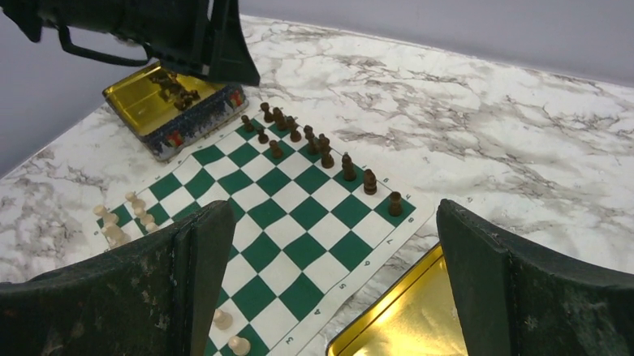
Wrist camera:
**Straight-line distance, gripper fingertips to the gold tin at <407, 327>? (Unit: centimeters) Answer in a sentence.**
That's about 24.2 centimetres.

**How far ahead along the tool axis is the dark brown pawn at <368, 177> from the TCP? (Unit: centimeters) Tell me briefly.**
About 17.7 centimetres along the axis.

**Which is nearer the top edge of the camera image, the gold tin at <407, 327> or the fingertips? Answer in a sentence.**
The fingertips are nearer the top of the camera image than the gold tin at <407, 327>.

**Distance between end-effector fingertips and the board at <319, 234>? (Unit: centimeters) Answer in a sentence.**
The board is 27.6 centimetres away.

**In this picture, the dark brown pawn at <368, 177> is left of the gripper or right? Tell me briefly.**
From what I can see, right.

